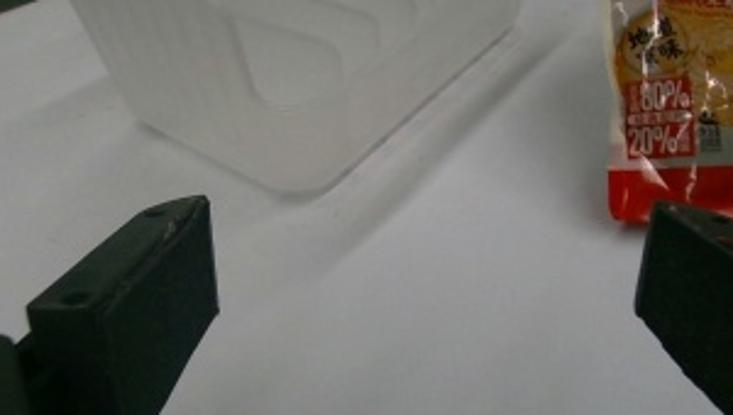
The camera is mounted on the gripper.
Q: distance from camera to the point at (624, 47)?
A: 202 millimeters.
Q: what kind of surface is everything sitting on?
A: A plain white surface
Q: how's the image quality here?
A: Dim, a bit soft and grainy
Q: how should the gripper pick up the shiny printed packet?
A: Grip it gently so the packaging doesn't get crushed or torn.
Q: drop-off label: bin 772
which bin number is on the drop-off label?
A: The drop-off label says bin 772.
